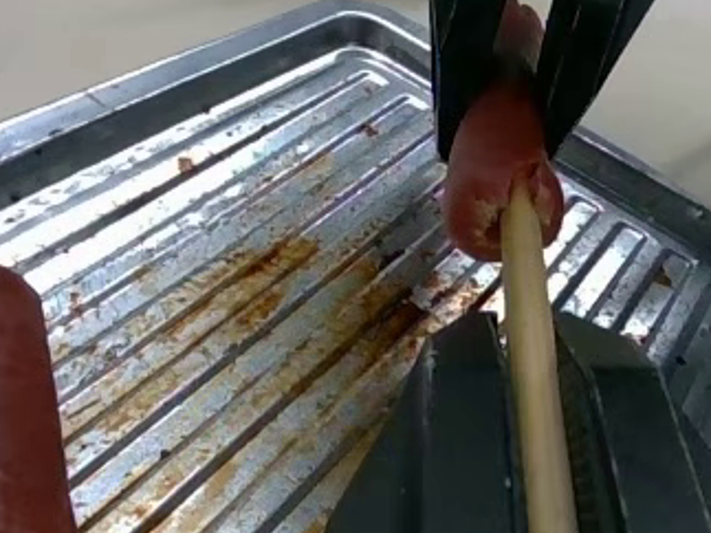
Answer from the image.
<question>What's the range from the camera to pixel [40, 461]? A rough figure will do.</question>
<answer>The camera is separated from pixel [40, 461] by 11 cm.</answer>
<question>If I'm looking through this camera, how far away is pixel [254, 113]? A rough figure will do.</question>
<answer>The camera depth at pixel [254, 113] is 21 cm.</answer>
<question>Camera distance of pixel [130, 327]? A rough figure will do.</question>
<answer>Judging by eye, pixel [130, 327] is 15 cm from the camera.</answer>
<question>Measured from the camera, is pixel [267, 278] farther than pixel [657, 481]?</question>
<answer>Yes.</answer>
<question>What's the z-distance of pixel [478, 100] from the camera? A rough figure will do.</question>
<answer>Looking through the camera, pixel [478, 100] is about 18 cm away.</answer>
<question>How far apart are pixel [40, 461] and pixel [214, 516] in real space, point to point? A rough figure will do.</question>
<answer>A string stretched from pixel [40, 461] to pixel [214, 516] would measure 3 cm.</answer>
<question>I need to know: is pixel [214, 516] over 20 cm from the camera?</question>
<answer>No.</answer>
